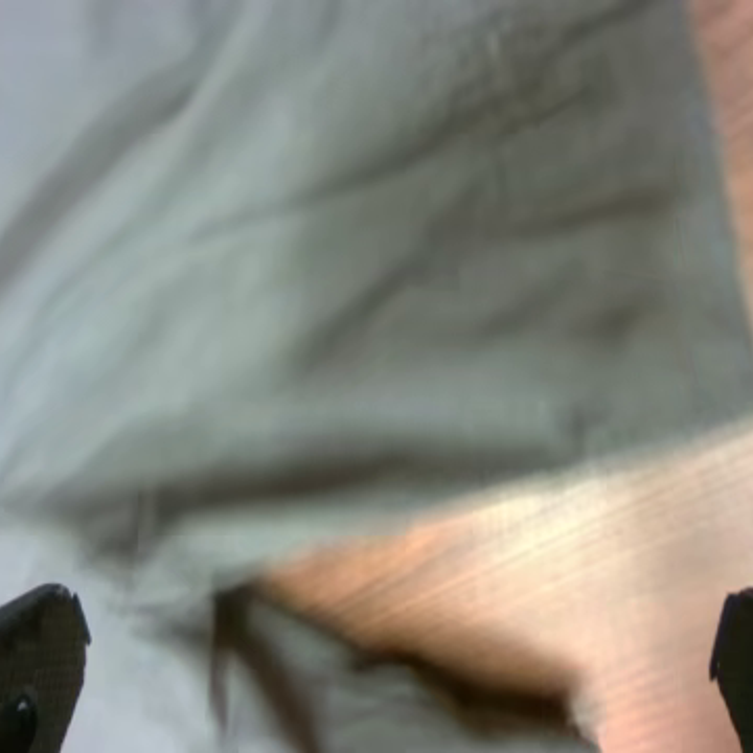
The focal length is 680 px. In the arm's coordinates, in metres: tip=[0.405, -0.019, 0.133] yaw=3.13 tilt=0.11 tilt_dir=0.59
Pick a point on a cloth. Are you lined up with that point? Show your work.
Cloth: pixel (222, 275)
Where the gripper would land: (444, 276)
Gap right in the image ≈ -0.074 m
Gap up in the image ≈ -0.003 m
Image right, in the arm's axes = (cos(yaw), sin(yaw)) = (cos(3.13), sin(3.13)) = (-1.000, 0.012)
Image up, in the arm's axes = (-sin(yaw), cos(yaw)) = (-0.012, -1.000)
Move = gap right * image right + gap up * image up = -0.074 * (-1.000, 0.012) + (-0.003) * (-0.012, -1.000) = (0.074, 0.002) m
Target = tip + move = (0.405, -0.019) + (0.074, 0.002) = (0.479, -0.017) m
Distance to move = sqrt(0.074^2 + 0.002^2) = 0.074 m
Lined up (within 0.02 m)? 0.074 >= 0.02, so no
